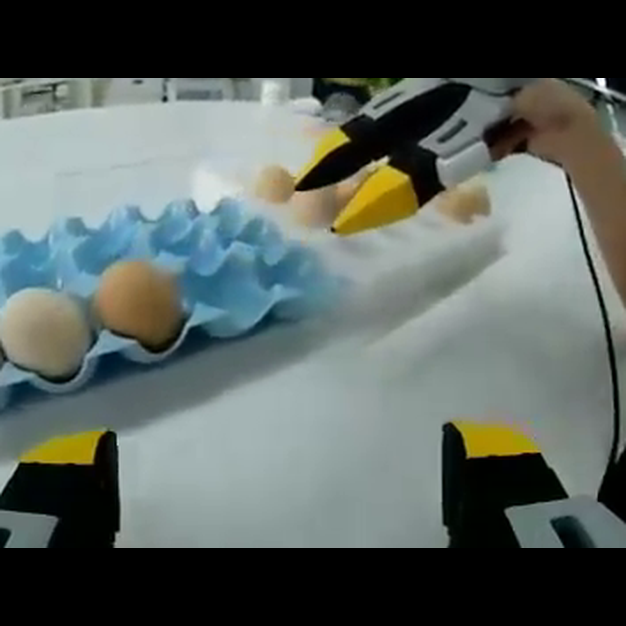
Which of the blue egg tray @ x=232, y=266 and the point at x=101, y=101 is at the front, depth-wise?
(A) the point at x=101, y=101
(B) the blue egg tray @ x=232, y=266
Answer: (B) the blue egg tray @ x=232, y=266
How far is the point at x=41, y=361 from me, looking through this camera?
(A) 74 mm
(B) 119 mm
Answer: (B) 119 mm
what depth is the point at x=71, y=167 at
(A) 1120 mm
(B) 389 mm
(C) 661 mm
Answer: (B) 389 mm
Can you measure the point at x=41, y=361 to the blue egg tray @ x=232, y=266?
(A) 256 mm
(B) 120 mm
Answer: (B) 120 mm
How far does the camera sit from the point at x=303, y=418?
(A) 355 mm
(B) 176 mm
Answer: (B) 176 mm
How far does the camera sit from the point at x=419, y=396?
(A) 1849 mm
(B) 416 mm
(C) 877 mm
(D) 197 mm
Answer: (D) 197 mm
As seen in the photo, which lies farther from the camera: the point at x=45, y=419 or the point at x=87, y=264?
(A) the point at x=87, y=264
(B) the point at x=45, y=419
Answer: (A) the point at x=87, y=264
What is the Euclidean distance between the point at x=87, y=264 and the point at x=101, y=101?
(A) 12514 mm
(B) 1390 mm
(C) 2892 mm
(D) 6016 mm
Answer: (C) 2892 mm
